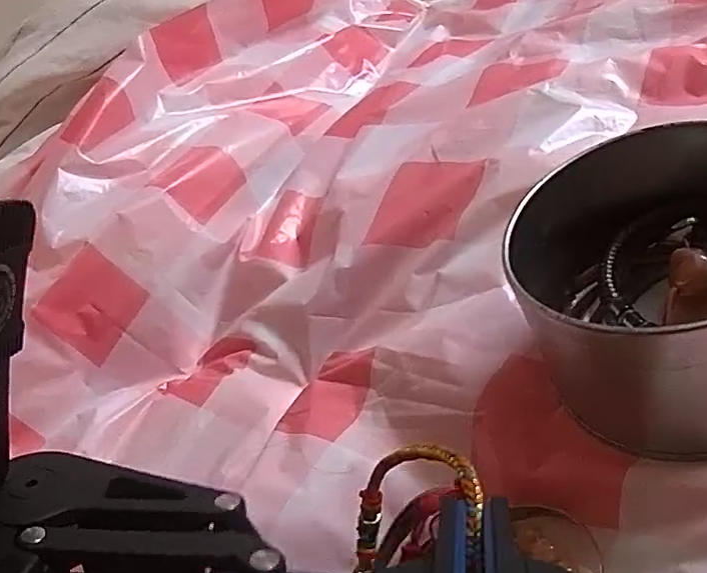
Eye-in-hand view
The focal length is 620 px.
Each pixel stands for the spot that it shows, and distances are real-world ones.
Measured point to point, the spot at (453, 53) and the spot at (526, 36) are 0.091 m apart.
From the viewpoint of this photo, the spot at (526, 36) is 0.377 m away.
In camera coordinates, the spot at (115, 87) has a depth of 0.407 m.
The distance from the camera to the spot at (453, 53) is 0.460 m.
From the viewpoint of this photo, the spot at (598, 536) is 0.141 m away.
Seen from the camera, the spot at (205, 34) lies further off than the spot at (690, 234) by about 0.284 m.
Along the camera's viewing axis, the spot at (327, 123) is 0.451 m out.
